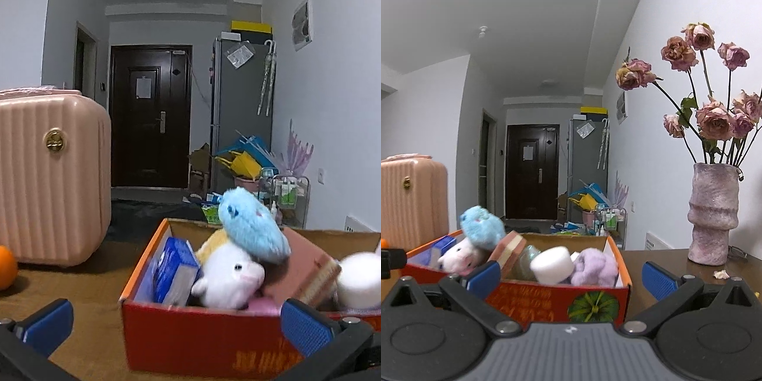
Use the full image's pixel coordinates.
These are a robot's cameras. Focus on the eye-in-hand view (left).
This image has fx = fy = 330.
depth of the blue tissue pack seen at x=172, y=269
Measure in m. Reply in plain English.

It's roughly 0.293 m from the lens.

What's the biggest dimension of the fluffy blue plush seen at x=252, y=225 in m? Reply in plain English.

Roughly 0.088 m at its longest.

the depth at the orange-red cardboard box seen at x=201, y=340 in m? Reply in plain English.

The camera is 0.234 m from the orange-red cardboard box seen at x=201, y=340.

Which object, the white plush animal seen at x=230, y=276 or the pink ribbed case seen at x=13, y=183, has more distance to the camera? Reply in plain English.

I'd go with the pink ribbed case.

